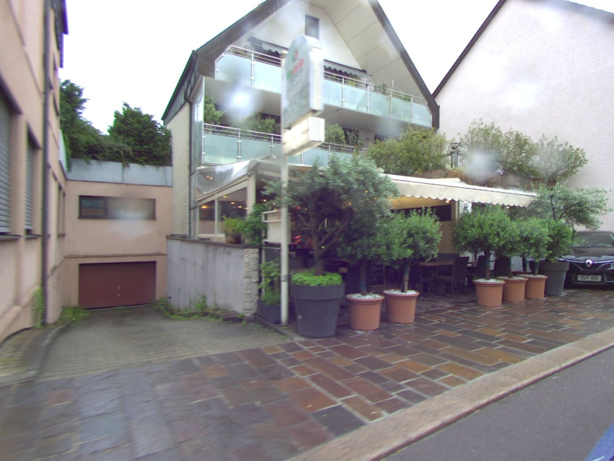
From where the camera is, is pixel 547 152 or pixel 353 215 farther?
pixel 547 152

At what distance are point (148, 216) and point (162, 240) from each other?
1.37m

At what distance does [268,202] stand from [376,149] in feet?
29.2

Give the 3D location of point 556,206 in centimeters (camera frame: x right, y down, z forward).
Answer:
(549, -51, 820)

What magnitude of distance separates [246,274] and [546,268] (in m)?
6.49

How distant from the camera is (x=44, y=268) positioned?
31.9 feet

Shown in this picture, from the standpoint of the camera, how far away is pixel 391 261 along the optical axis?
5.56 meters

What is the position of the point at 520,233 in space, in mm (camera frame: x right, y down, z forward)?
(4050, 58, 7128)

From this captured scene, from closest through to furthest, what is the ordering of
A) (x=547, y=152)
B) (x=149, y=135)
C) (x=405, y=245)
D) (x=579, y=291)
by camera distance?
(x=405, y=245), (x=579, y=291), (x=547, y=152), (x=149, y=135)

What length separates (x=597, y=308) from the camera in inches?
346

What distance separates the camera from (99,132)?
1870cm

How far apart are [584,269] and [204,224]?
17.3 metres

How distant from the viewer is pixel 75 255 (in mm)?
18474

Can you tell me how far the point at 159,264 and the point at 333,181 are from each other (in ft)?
57.0

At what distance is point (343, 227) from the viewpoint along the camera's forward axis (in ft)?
16.9

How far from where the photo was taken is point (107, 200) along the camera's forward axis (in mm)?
19328

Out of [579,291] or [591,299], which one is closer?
[591,299]

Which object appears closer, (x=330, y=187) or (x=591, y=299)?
(x=330, y=187)

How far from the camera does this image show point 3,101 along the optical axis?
5.20 metres

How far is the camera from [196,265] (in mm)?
11431

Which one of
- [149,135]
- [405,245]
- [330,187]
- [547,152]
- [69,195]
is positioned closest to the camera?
[330,187]

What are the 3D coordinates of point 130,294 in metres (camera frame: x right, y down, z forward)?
(-8.89, 3.08, 19.86)

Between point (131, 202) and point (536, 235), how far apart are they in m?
18.4
